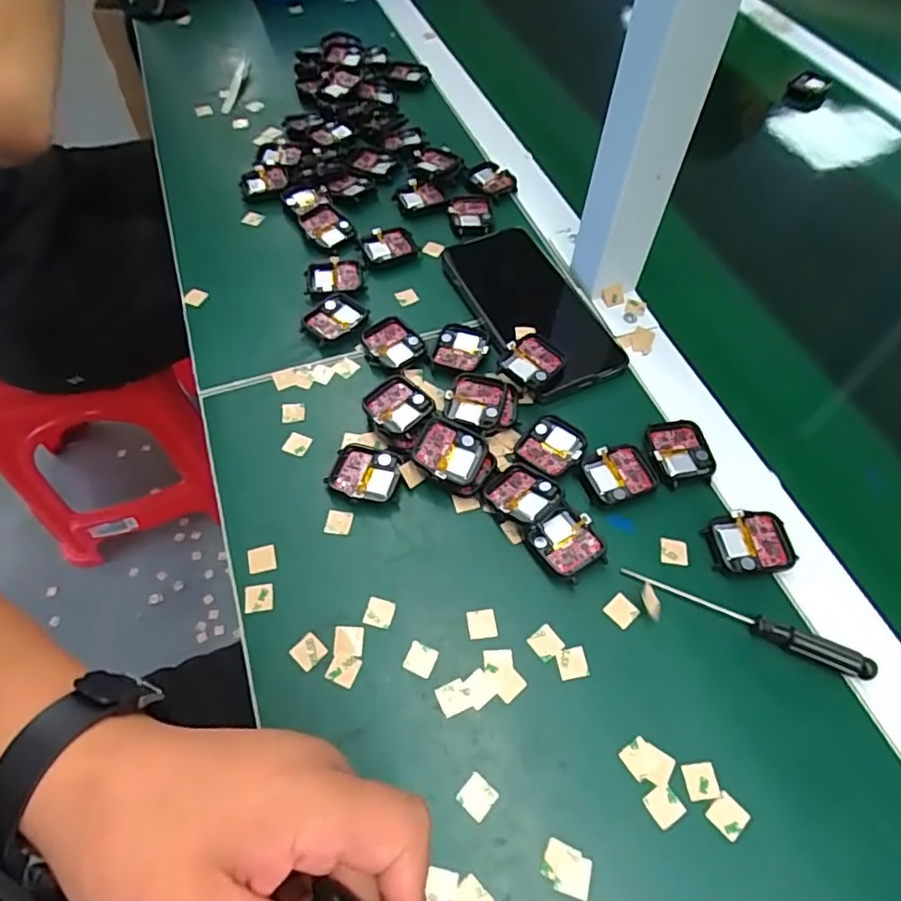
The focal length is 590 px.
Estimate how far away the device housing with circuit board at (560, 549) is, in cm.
34.7
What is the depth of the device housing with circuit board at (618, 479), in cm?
37.3
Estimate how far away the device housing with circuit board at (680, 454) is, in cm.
38.4
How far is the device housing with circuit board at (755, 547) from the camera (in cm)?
35.0
